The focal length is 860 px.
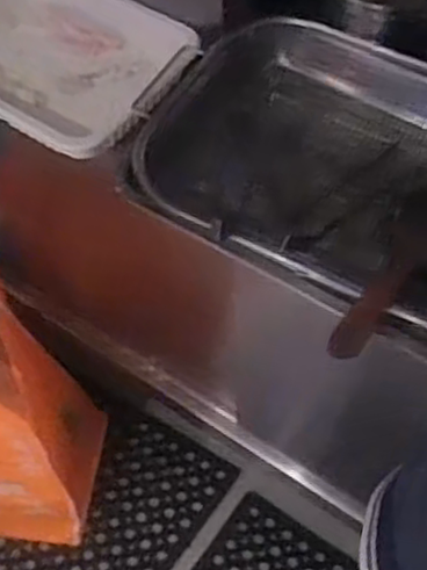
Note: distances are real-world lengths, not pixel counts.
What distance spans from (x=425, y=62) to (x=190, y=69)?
23.0 cm

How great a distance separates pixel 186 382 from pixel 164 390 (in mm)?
41

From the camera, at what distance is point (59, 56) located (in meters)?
0.949

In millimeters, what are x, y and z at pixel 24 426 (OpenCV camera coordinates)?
(-262, 198, 1191)

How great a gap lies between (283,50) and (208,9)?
86 mm

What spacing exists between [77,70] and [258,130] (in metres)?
0.203

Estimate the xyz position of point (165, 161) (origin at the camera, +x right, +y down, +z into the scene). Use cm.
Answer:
(-5.1, -13.0, 93.2)

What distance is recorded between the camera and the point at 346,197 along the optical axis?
2.623 feet

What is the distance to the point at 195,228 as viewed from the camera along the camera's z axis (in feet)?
2.474

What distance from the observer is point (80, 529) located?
4.688 ft

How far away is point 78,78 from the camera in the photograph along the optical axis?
3.068 feet

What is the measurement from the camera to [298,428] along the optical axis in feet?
4.516

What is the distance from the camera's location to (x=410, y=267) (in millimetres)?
759

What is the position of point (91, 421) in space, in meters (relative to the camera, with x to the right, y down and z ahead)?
(-0.212, 0.239, 1.486)

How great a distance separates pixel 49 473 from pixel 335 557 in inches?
19.85

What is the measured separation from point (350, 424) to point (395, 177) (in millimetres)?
642

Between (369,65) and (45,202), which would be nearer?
(369,65)

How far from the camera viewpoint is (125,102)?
891 mm

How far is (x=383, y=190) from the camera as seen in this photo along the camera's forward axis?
31.75 inches
